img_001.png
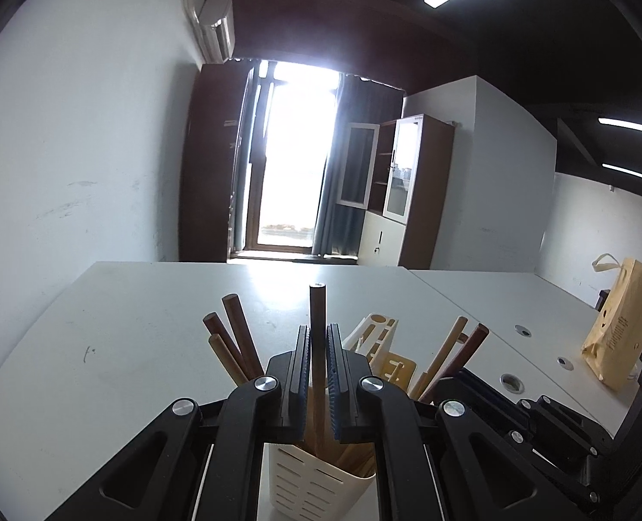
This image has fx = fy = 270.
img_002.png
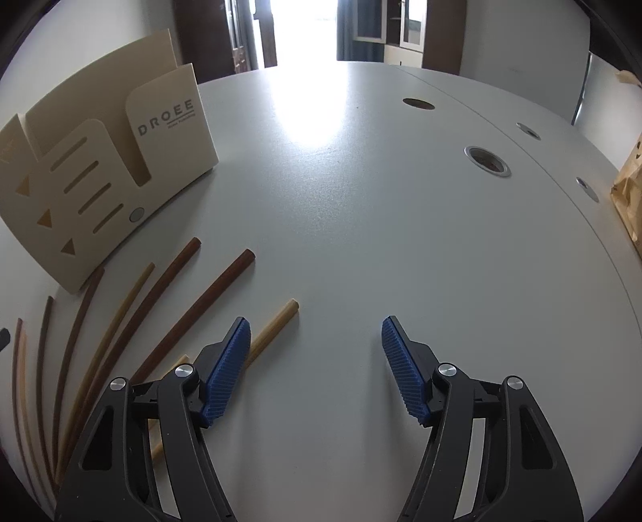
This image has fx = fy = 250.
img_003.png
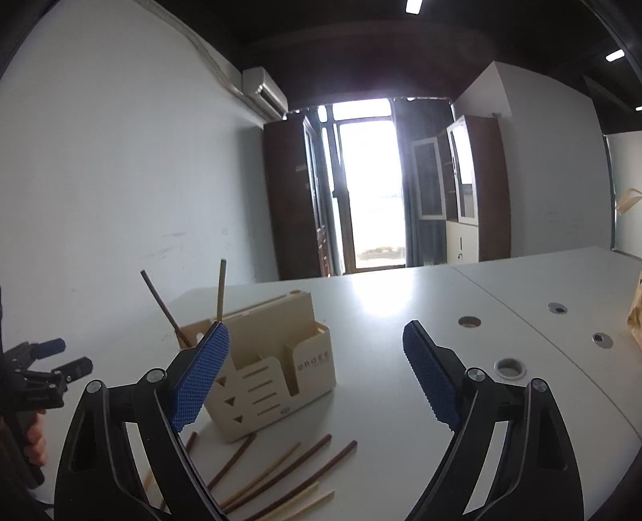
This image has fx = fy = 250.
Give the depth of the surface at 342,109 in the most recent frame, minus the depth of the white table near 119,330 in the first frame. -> 2.65 m
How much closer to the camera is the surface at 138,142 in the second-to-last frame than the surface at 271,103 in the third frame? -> 2.02 m
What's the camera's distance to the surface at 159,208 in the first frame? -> about 1.46 m
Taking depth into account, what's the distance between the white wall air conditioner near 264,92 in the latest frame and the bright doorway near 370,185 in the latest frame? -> about 1.91 m
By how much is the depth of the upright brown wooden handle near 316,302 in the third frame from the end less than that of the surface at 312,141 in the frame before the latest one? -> 0.13 m
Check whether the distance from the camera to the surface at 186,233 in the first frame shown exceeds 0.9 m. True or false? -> true
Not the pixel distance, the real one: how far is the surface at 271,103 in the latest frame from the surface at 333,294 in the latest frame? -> about 2.28 m
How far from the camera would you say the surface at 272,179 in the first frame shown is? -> about 3.18 m
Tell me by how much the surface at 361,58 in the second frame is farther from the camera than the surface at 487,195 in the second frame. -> about 1.97 m
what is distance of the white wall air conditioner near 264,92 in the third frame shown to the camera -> about 1.89 m
